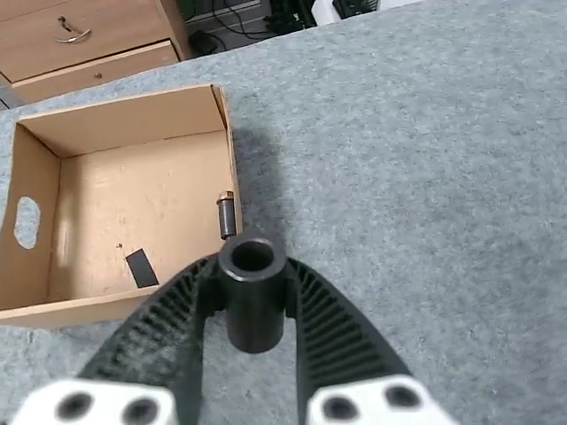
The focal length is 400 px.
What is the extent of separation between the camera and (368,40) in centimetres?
44.4

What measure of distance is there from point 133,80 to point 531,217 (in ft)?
1.38

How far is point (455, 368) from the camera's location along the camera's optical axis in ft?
1.00

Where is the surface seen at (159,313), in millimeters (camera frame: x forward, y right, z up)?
(102, -30, -27)

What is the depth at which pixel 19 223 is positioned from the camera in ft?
1.31

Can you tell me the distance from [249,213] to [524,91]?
29.3cm

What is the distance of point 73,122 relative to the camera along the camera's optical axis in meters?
0.37

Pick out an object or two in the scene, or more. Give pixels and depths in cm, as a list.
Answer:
- sleeve (254, 312): 12.4 cm

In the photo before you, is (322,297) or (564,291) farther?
(564,291)

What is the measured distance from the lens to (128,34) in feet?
3.33

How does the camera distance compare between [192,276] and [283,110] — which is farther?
[283,110]

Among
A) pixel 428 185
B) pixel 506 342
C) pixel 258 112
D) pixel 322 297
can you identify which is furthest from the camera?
pixel 258 112

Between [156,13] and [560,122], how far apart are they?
90.4 centimetres

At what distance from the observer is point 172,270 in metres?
0.36

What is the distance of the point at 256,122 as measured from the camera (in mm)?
419

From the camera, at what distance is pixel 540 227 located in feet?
1.11

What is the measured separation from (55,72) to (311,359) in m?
1.22

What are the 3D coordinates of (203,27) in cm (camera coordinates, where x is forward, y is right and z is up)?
(135.4, -24.9, 60.7)
